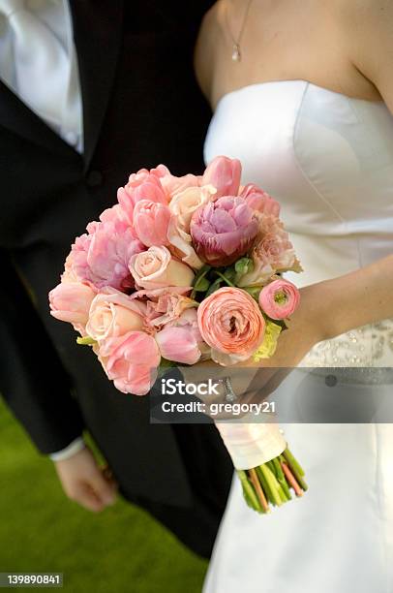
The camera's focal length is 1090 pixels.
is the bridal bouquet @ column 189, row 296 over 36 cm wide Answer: no
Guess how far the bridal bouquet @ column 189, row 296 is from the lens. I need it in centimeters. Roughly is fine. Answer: approx. 104 cm
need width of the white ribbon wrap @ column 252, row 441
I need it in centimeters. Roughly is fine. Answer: approx. 7 cm
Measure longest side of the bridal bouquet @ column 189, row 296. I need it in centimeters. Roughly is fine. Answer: approx. 34 cm
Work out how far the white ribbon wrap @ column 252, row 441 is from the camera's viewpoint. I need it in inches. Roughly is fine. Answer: approx. 45 in
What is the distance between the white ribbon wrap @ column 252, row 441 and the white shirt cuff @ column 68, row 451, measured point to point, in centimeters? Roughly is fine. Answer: approx. 54 cm
